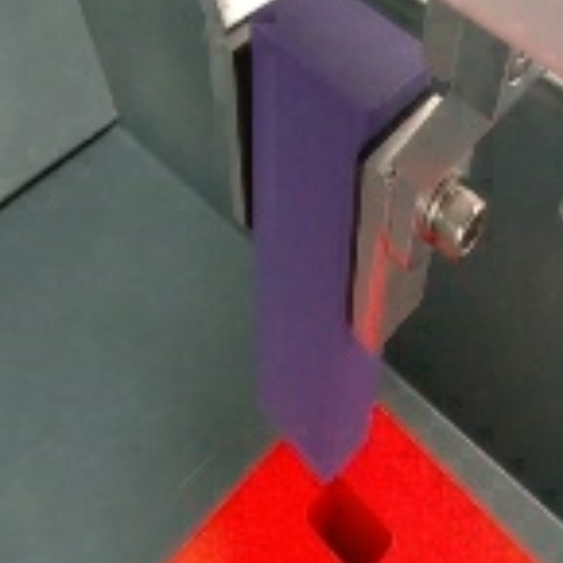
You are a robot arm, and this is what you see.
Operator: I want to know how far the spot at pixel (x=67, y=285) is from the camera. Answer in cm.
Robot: 40.1
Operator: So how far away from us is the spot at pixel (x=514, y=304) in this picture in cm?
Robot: 31.1
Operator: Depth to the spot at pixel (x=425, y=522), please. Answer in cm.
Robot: 26.6
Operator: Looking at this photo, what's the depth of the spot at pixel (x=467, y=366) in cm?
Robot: 33.8
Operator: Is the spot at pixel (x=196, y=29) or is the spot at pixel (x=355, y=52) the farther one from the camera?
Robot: spot at pixel (x=196, y=29)
